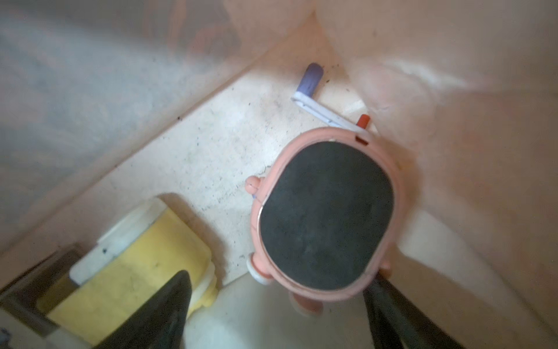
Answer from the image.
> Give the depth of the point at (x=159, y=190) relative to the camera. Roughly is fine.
About 16 centimeters
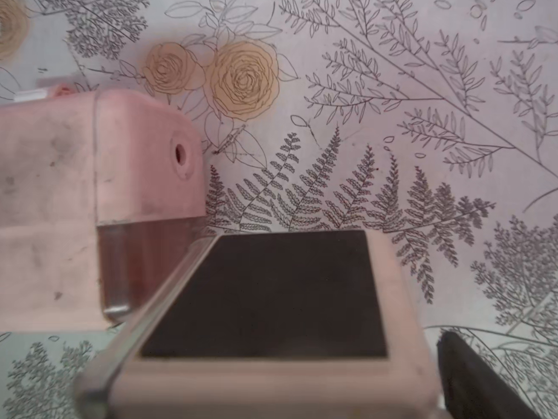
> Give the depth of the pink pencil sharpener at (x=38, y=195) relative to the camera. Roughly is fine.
About 11 centimeters
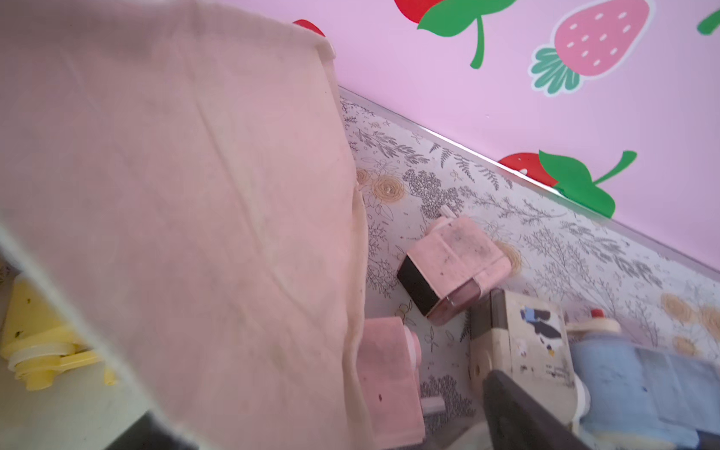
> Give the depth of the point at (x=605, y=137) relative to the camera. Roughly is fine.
About 35 centimeters
